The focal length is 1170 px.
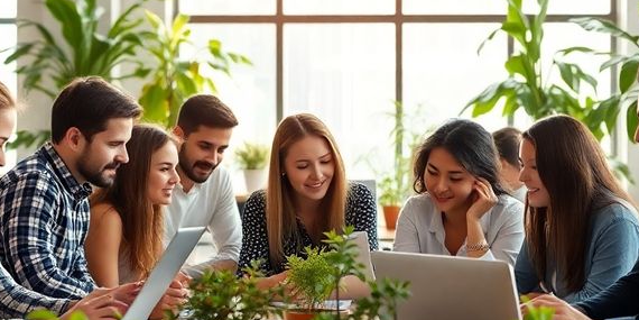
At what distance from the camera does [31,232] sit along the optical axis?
300cm

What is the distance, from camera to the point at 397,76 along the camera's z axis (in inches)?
319

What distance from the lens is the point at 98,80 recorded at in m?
3.27

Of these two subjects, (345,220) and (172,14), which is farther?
(172,14)

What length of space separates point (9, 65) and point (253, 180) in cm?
224

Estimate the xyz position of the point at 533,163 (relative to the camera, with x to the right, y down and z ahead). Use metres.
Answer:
(0.60, 0.01, 3.28)

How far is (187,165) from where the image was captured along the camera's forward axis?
14.0 ft

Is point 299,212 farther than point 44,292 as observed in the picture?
Yes

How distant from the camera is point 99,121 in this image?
125 inches

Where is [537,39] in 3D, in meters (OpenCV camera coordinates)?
(1.26, -0.69, 6.73)

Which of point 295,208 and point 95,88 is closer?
point 95,88

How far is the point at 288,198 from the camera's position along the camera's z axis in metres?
3.86

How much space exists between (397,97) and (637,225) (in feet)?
16.4

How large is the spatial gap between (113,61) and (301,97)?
1427mm

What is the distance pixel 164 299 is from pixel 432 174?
1.12 meters

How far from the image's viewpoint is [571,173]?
3.20 metres

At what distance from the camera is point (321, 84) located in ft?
26.8

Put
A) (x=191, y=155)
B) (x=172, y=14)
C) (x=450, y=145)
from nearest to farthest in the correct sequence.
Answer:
(x=450, y=145) < (x=191, y=155) < (x=172, y=14)

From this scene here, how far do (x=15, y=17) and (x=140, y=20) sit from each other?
4.60ft

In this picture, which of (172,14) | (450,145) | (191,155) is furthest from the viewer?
(172,14)

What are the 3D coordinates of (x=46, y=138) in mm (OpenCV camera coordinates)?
(-1743, -137, 7502)

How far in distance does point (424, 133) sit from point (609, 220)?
4769 millimetres

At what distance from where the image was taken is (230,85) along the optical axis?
319 inches
